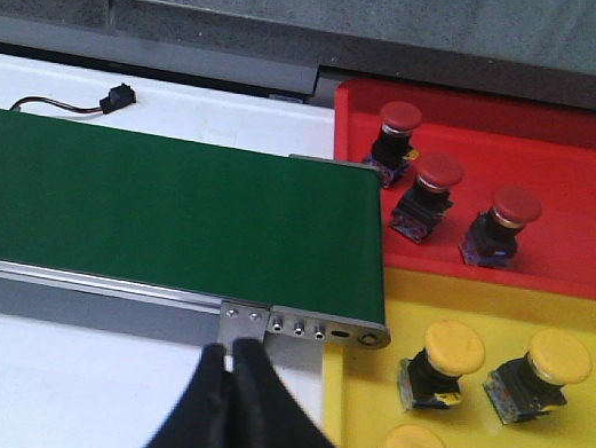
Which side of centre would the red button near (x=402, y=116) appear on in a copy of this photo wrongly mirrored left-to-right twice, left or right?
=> Right.
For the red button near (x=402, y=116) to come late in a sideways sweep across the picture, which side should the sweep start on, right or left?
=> Left.
